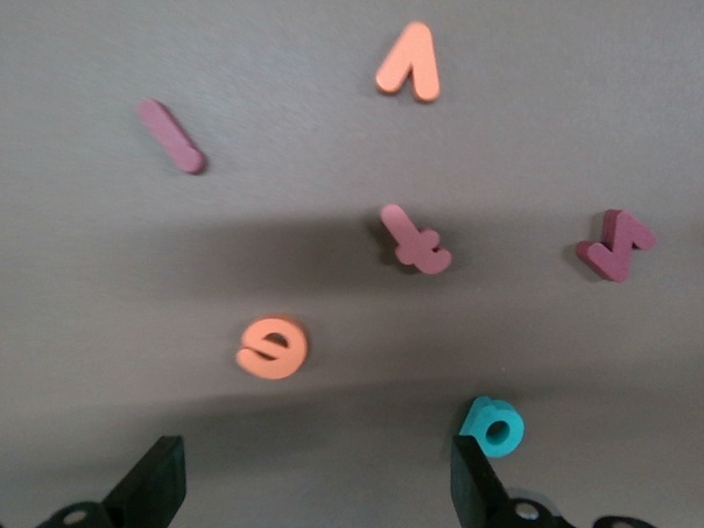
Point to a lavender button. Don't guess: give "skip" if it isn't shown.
skip

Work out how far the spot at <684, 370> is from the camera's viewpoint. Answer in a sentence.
It's 20.5 centimetres away.

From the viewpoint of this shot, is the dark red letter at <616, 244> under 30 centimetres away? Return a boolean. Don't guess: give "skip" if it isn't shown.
true

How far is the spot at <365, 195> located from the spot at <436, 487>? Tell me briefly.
Around 13.7 centimetres.

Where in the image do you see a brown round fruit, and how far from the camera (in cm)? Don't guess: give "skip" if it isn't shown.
skip

